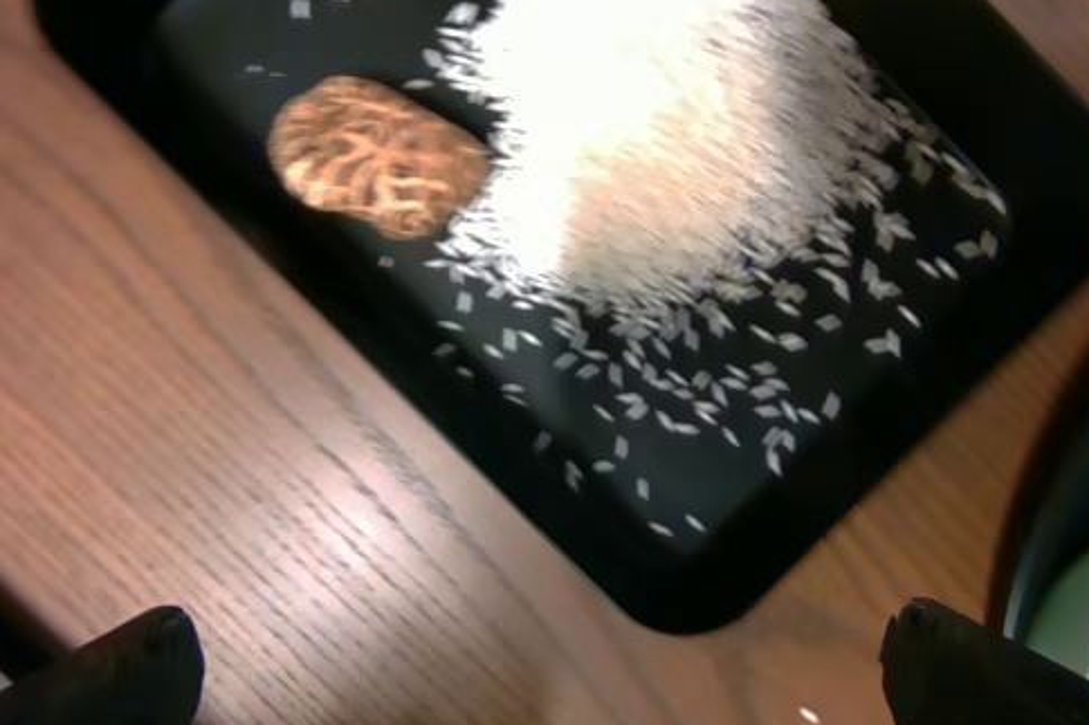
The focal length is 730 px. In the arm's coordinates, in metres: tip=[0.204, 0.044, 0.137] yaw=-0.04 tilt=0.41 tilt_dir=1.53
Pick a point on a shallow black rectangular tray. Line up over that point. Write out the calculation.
Shallow black rectangular tray: pixel (950, 54)
Spot straight below the gripper: (540, 467)
Error right in the picture ≈ 0.118 m
Error up in the picture ≈ 0.127 m
Picture right, in the arm's axes = (cos(yaw), sin(yaw)) = (cos(-0.04), sin(-0.04)) = (0.999, -0.040)
Picture up, in the arm's axes = (-sin(yaw), cos(yaw)) = (0.040, 0.999)
Move = error right · picture right + error up · picture up = 0.118 · (0.999, -0.040) + 0.127 · (0.040, 0.999) = (0.123, 0.122) m
Target = tip + move = (0.204, 0.044) + (0.123, 0.122) = (0.327, 0.166) m
Length of the move = √(0.123² + 0.122²) = 0.173 m
Lined up to begin with (within 0.02 m)? 0.173 ≥ 0.02, so no
